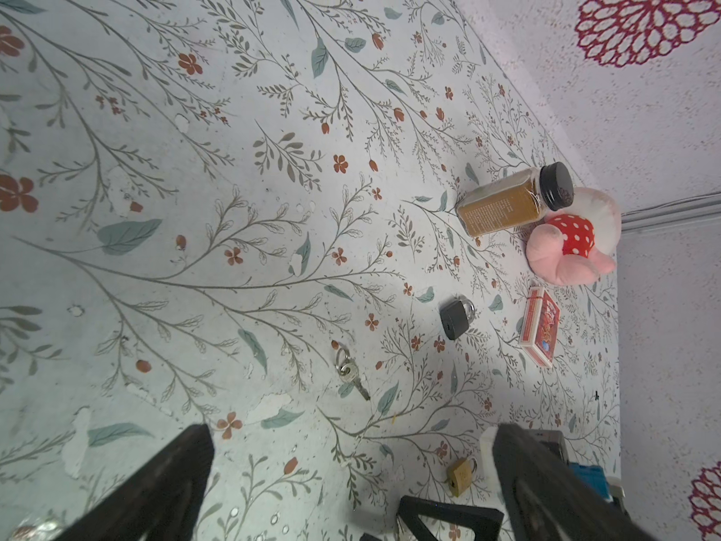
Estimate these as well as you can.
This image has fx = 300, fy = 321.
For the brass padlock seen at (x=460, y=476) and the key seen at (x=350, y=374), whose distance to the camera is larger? The brass padlock
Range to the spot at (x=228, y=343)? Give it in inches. 7.9 in
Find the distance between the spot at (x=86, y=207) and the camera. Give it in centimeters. 16.5 cm
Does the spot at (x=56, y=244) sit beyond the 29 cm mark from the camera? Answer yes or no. No
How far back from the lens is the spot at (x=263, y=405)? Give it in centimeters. 20.9 cm
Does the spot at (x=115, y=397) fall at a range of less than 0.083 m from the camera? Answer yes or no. No
